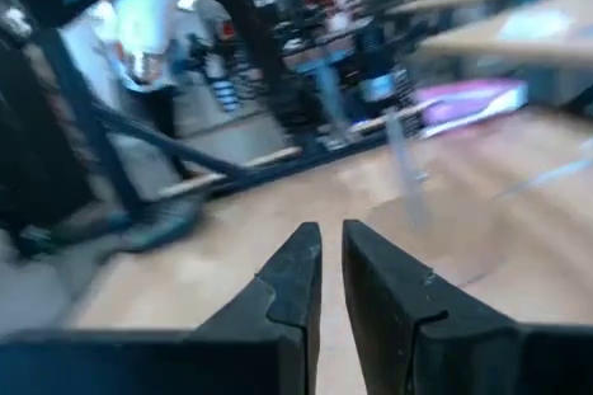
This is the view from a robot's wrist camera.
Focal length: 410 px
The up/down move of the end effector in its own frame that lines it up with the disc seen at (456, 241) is 16.4 cm down.
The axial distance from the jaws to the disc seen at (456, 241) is 27.1 cm.
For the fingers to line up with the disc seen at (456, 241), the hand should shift 15.6 cm to the right.
